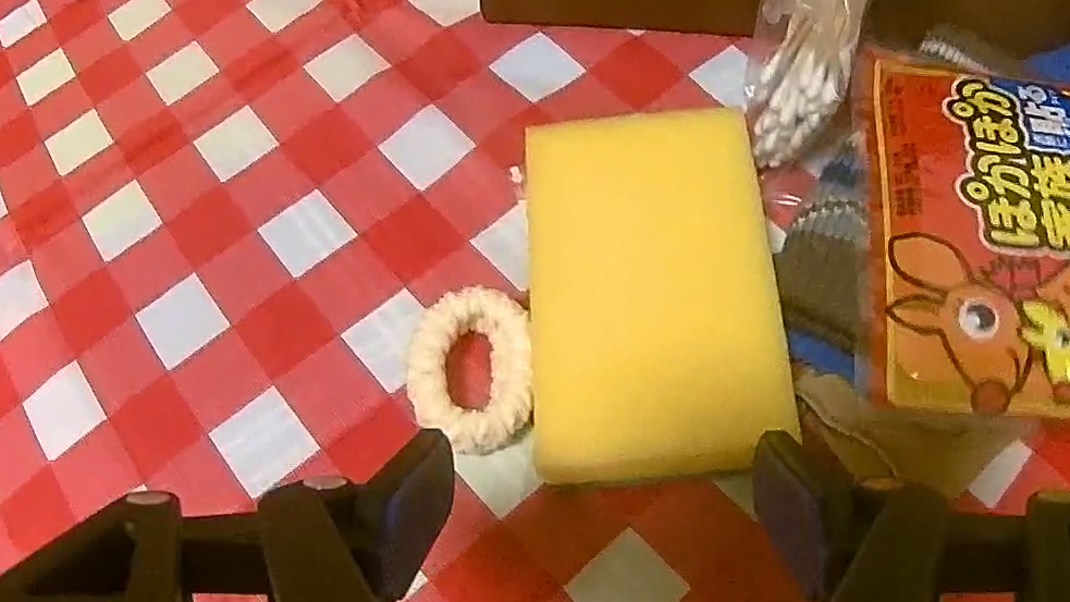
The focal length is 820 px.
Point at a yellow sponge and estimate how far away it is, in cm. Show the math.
Pixel: (654, 292)
Opposite edges: (531, 308), (776, 285)
Apparent size = sqrt((776 - 531)^2 + (308 - 285)^2) = 246 px
True size: about 6.8 cm
Distance = focal length * true size / apparent size = 820 * 6.8 / 246 = 22.7 cm
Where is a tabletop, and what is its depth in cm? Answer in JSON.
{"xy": [118, 166], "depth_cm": 28.0}
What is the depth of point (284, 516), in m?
0.089
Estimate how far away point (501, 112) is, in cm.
29.8
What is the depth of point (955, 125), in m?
0.248
